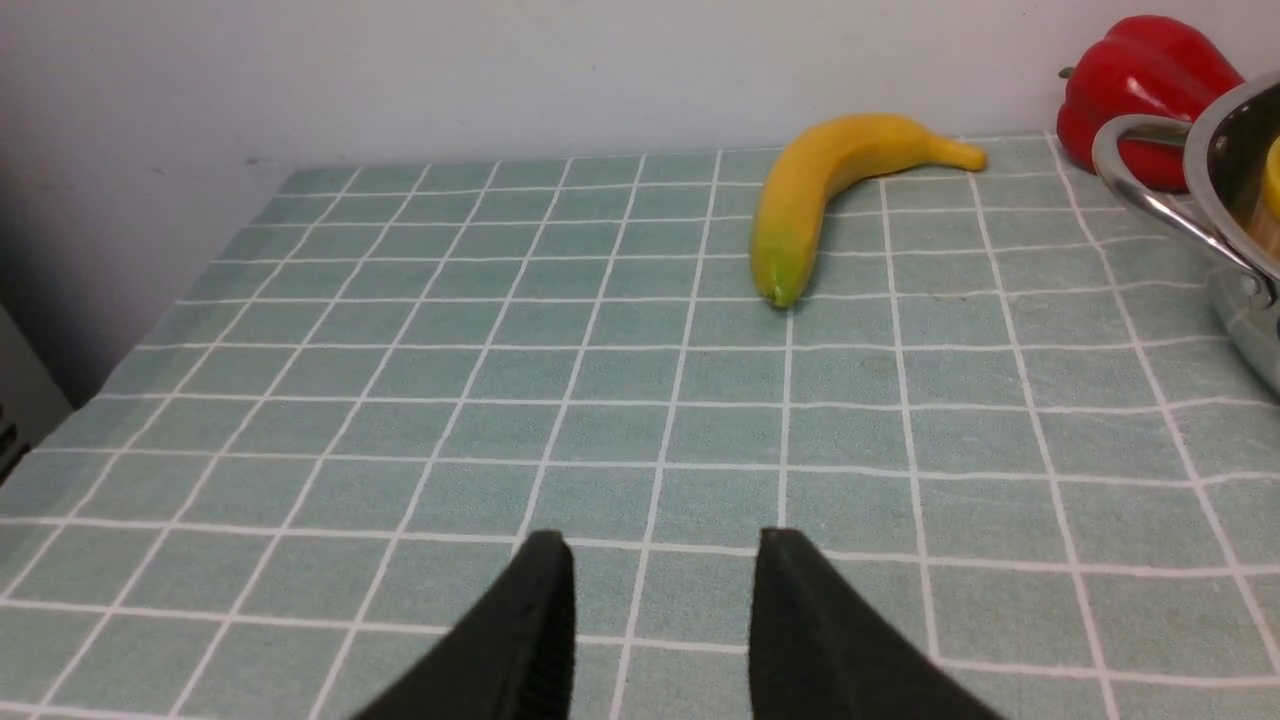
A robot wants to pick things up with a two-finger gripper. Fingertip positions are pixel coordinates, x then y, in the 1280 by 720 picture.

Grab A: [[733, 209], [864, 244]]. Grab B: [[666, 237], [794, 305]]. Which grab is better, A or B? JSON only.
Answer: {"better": "A", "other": "slips"}

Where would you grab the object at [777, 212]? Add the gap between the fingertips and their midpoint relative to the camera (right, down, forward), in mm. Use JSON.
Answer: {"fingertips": [[739, 206], [872, 201]], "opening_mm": 68, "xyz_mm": [84, -87, 470]}

